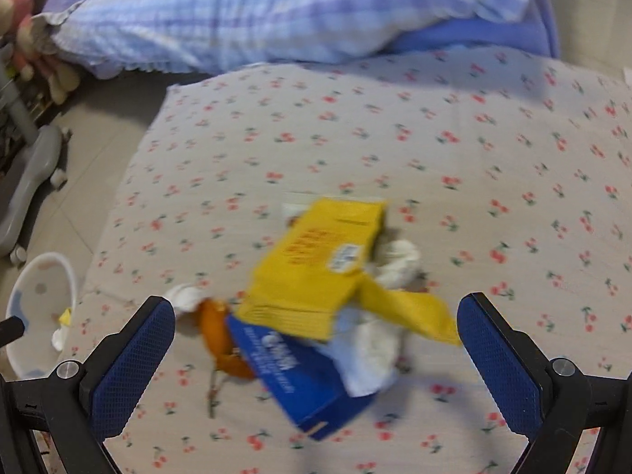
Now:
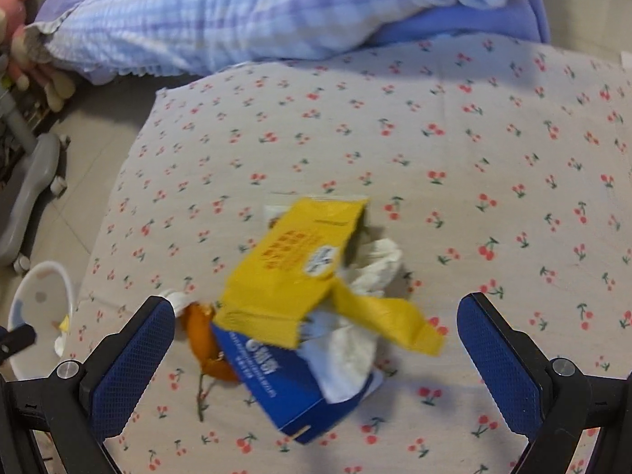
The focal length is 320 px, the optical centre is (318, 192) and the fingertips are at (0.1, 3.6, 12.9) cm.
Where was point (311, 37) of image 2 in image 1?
[330, 41]
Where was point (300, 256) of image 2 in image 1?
[324, 253]
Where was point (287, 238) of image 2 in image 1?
[310, 235]
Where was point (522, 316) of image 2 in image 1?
[530, 318]
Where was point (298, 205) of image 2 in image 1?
[318, 204]
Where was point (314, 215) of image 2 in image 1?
[335, 214]
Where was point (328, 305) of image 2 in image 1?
[354, 301]
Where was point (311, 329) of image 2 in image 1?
[338, 323]
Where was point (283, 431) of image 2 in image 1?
[299, 426]
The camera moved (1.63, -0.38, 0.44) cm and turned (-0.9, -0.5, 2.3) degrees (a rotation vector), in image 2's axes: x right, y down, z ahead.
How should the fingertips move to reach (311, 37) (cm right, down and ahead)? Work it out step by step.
Match in image 1: (330, 41)
Lens distortion: too large to triangulate
Depth by eye ≈ 31.0 cm
Right of the camera ≈ -0.8 cm
Down from the camera ≈ -16.4 cm
Offset = (right, down, depth) - fingertips = (-0.8, -16.4, 31.0) - (0.1, 3.6, 12.9) = (-0.9, -20.0, 18.1) cm
Would the fingertips close on that exact spot? no
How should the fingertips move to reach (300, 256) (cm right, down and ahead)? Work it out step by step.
Match in image 1: (324, 253)
Lens distortion: small
Without the rotation = (324, 253) rotated by (0.9, 0.5, -2.3) degrees = (329, 247)
Disparity in x = 329 - 300 = 29 px
Pixels from centre = 329 - 318 = 11 px
Depth = (focal length × move right - pixels from centre × move ahead) / disparity = (320 × 1.63 - 11 × 0.44) / 29 = (521.6 - 4.84) / 29 = 516.76 / 29 = 17.8 cm
Right of the camera = (x - centre x) × depth / focal length = (300 - 318) × 17.8 / 320 = -1.0 cm
Down from the camera = (y - centre y) × depth / focal length = (256 - 192) × 17.8 / 320 = 3.6 cm
Offset = (right, down, depth) - fingertips = (-1.0, 3.6, 17.8) - (0.1, 3.6, 12.9) = (-1.1, 0.0, 4.9) cm
Would the fingertips close on that exact spot? no
